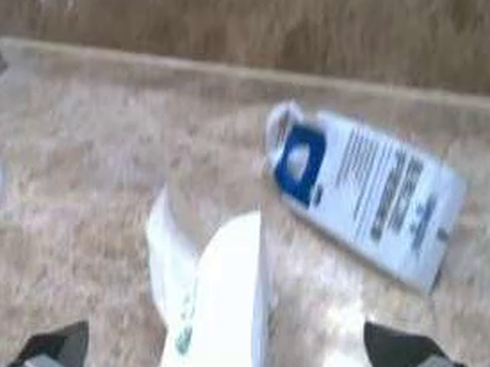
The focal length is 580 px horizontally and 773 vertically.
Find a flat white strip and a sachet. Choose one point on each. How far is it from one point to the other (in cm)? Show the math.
Flat white strip: pixel (212, 301), depth ≈ 25.5 cm
Sachet: pixel (371, 189), depth ≈ 32.1 cm
Difference across the image ≈ 9.6 cm
Depth difference = 32.1 − 25.5 = 6.6 cm
Distance = √(difference across the image² + depth difference²) = √(9.6² + 6.6²) = 11.6 cm
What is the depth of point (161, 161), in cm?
42.6
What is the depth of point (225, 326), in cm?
24.5
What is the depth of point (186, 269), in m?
0.28
